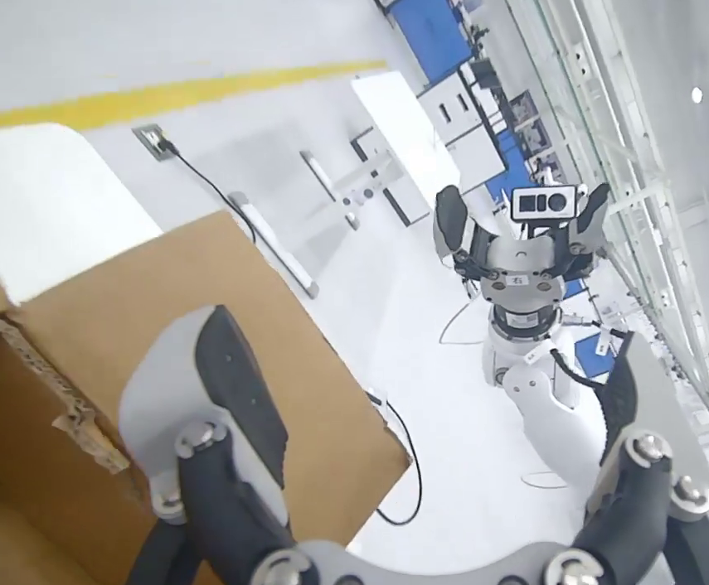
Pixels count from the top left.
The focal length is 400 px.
Q1. How far does pixel [326, 147] lie from the point of view of this shot, in feet? A rough figure will do. Format: JSON
A1. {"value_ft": 8}

Q2. Give the depth of pixel [560, 499] relative to the camera. (in feet) A rough figure will do. Format: JSON
A2. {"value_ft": 10}

Q3. I'd like the distance from the camera to pixel [677, 238]. (in feet) A rough figure will do. Format: JSON
A3. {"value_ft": 16}

